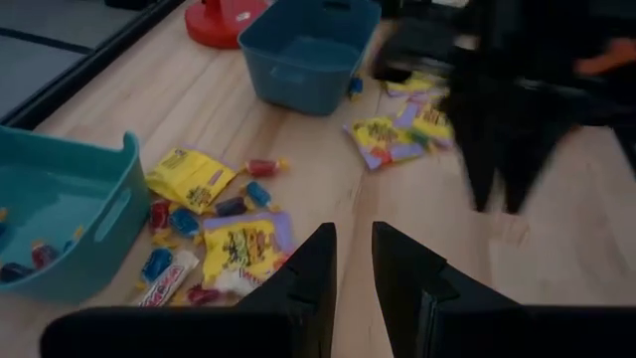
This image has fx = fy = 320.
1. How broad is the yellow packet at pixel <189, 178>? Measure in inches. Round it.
3
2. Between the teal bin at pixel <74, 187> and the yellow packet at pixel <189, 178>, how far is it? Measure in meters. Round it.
0.11
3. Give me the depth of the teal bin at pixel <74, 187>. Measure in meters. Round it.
0.32
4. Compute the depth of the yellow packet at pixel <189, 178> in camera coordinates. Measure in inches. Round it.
13
